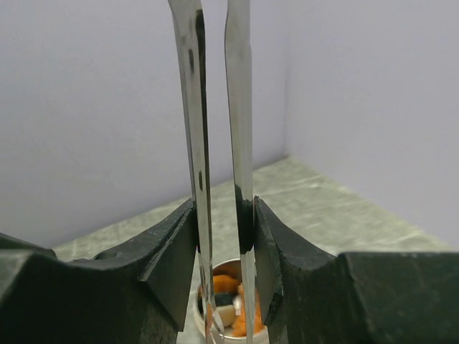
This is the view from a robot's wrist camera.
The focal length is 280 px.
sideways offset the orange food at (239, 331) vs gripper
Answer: right: 11 millimeters
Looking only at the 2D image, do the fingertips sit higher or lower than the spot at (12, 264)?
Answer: higher
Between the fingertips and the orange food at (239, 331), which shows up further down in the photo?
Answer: the orange food at (239, 331)
